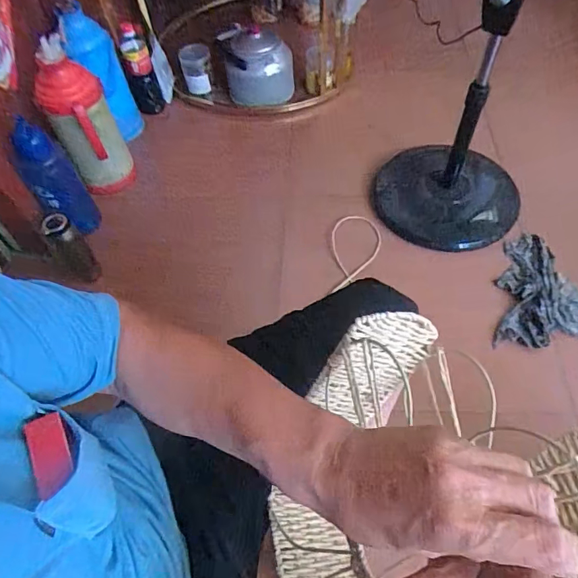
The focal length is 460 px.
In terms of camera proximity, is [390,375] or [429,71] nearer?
[390,375]

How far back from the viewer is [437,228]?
1.281 m

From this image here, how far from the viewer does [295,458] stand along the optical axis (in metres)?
0.309

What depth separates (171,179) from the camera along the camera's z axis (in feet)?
4.134

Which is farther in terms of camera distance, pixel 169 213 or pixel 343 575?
pixel 169 213

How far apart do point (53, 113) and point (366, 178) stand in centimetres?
80.7

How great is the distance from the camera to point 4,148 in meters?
0.951

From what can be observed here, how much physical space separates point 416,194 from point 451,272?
0.872 feet

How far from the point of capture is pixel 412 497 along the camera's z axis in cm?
25.9

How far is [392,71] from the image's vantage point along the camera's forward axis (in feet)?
4.409

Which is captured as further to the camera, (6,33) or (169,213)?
(169,213)

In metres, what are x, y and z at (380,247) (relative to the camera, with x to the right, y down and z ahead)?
(0.223, -0.101, 1.121)

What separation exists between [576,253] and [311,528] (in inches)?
53.08

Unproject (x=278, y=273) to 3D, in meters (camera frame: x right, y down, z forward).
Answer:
(-0.028, -0.042, 1.259)

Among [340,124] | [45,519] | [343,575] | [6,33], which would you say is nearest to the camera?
[45,519]

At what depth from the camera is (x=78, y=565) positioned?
1.057ft

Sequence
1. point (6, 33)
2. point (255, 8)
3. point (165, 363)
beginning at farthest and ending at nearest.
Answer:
1. point (255, 8)
2. point (6, 33)
3. point (165, 363)

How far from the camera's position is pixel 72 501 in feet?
0.990

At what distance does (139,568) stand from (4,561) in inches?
5.80

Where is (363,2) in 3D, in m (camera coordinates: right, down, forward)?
(0.201, -0.775, 1.244)

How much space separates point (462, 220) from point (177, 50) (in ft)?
3.014

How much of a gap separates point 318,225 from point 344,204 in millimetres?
106

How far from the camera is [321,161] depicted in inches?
52.97
